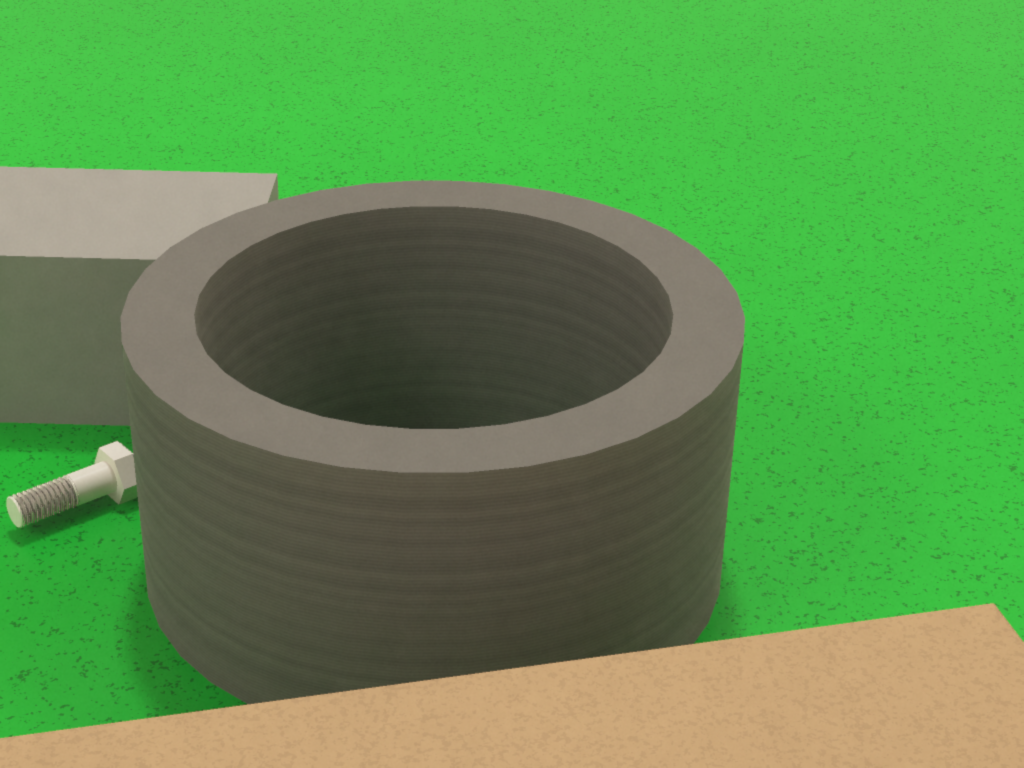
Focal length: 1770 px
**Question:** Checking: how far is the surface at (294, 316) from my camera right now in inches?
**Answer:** approx. 12.4 in

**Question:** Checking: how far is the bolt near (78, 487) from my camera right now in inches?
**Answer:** approx. 12.2 in

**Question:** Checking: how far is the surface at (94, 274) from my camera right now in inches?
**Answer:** approx. 12.8 in

